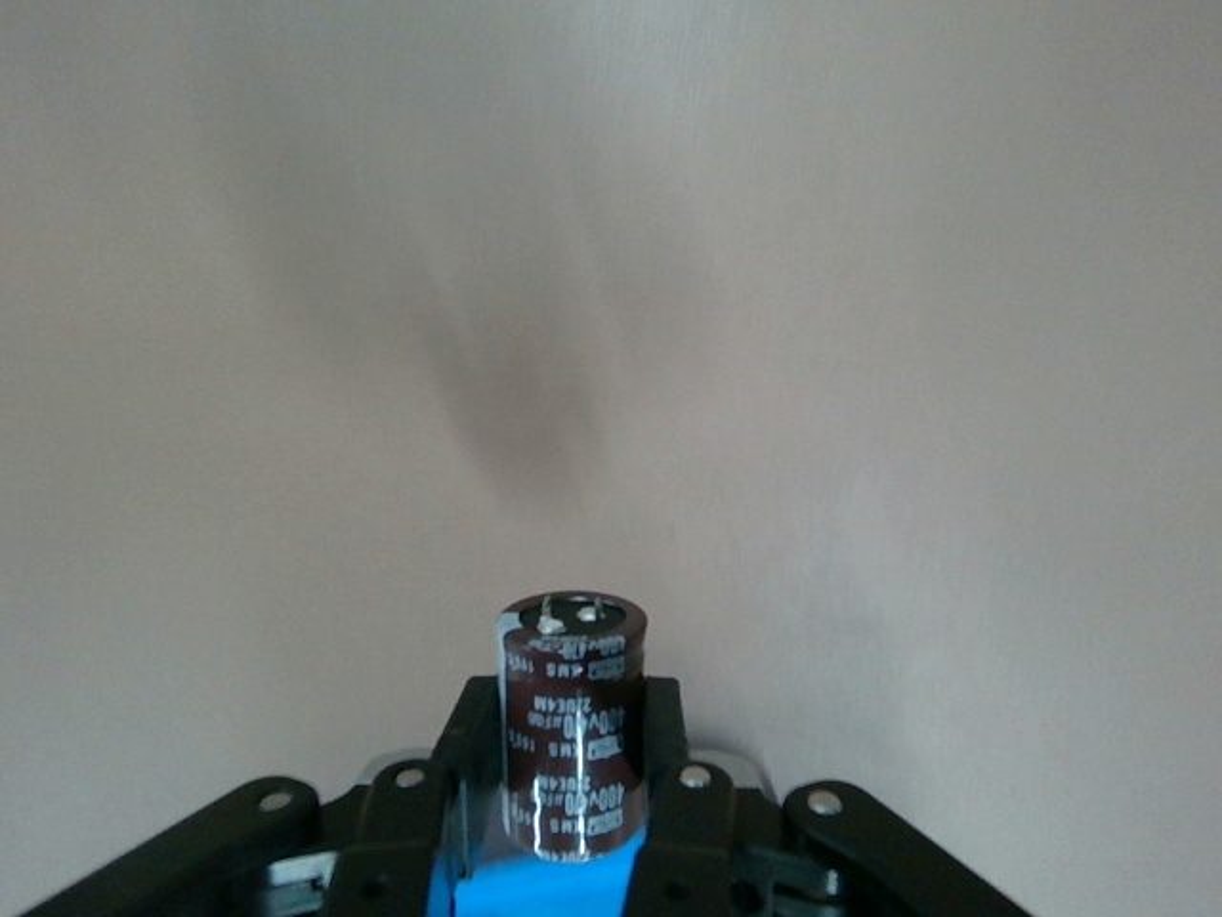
A gripper closing on the held capacitor located at column 568, row 717 needs an opening of about 2.7 centimeters.
In real life, the held capacitor located at column 568, row 717 is about 5.2 centimeters long.
Along the camera's viewing axis, the held capacitor located at column 568, row 717 is 13.9 centimeters out.
